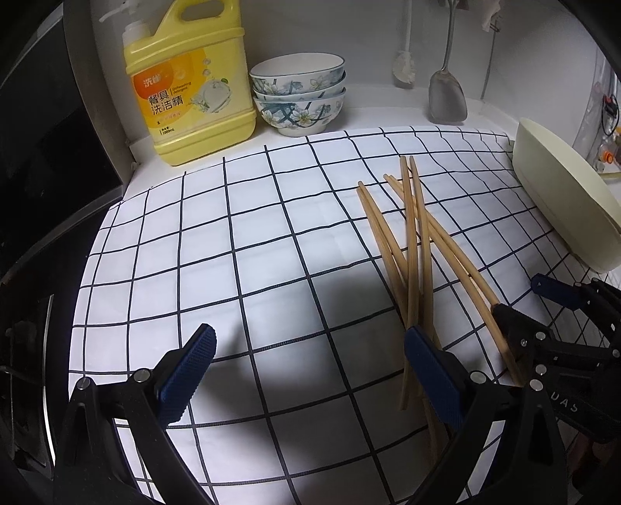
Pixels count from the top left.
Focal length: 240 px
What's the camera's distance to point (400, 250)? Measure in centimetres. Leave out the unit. 16.8
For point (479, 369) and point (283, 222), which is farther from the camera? point (283, 222)
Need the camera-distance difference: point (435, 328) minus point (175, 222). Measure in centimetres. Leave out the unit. -6.0
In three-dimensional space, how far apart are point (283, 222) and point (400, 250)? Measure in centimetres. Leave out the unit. 9.4
